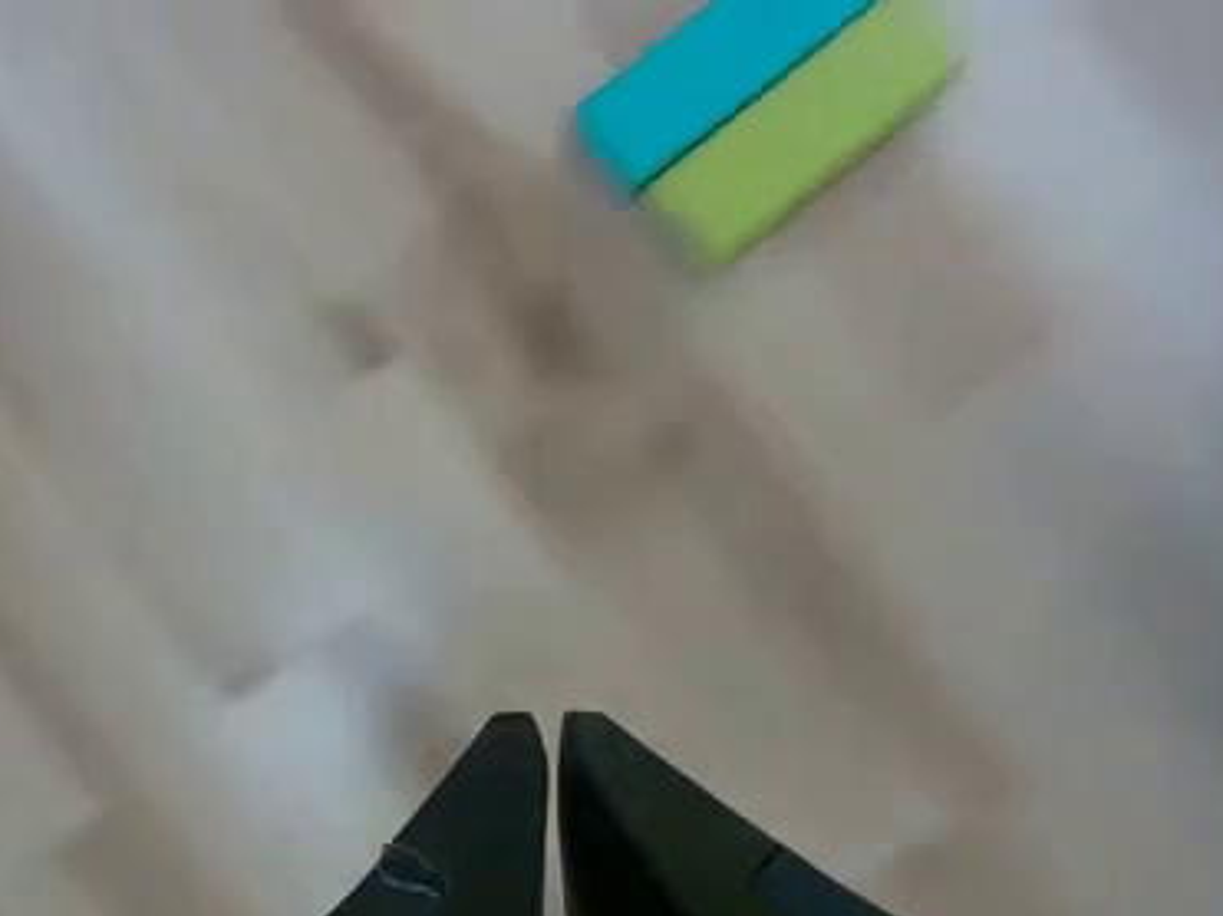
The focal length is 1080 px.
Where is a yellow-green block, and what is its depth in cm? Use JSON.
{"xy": [862, 84], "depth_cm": 25.1}
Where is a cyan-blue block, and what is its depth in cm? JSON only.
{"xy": [730, 51], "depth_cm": 25.3}
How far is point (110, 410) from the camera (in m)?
0.273
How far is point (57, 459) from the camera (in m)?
0.273
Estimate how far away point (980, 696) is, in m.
0.259
